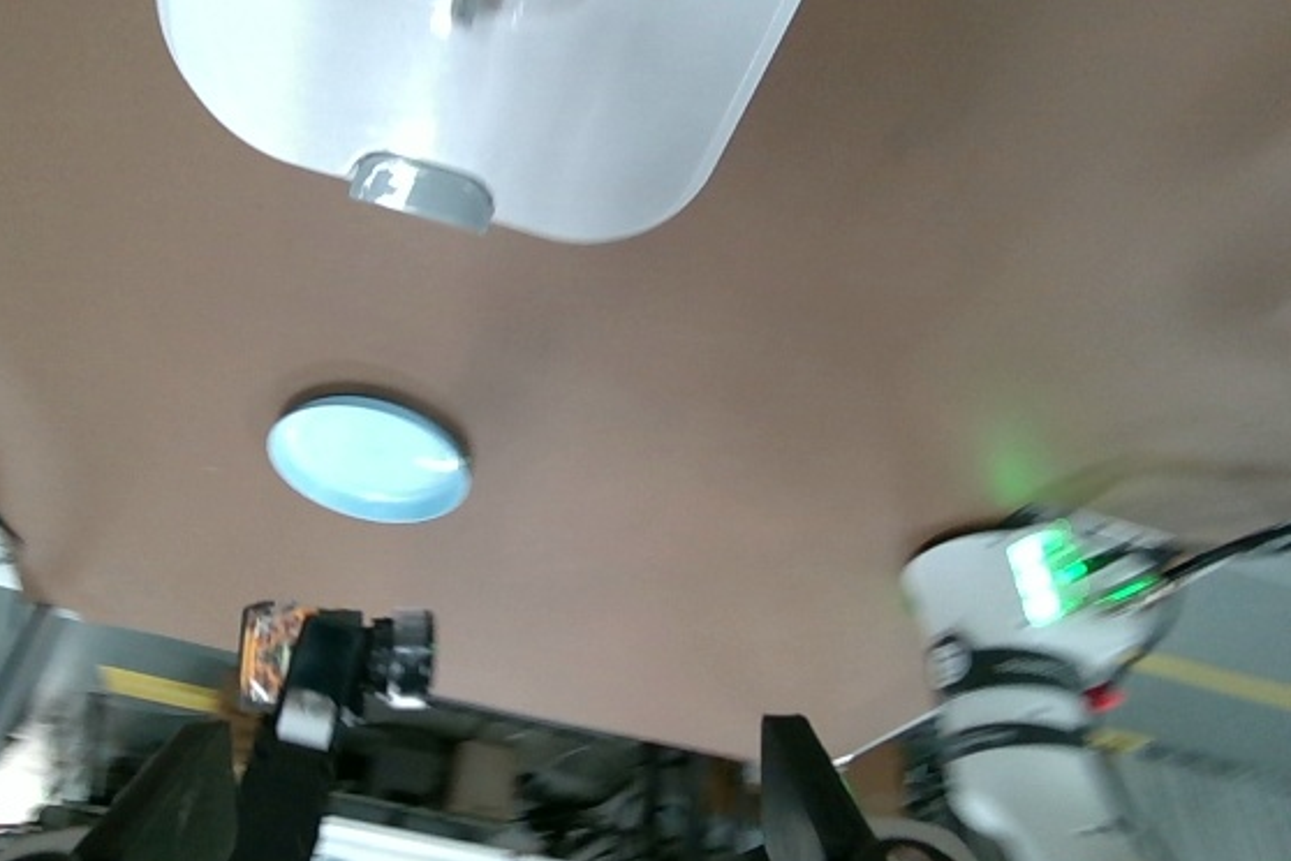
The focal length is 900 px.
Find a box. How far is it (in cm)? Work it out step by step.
Location: (667, 59)
Edges: (167, 46), (778, 46)
Apparent span = 778 - 167 = 611 px
True span ≈ 25.4 cm
Distance from the camera = focal length · true span / apparent span = 900 · 25.4 / 611 = 37.4 cm
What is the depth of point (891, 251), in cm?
60.8
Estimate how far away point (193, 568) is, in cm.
111.5
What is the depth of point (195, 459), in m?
0.915
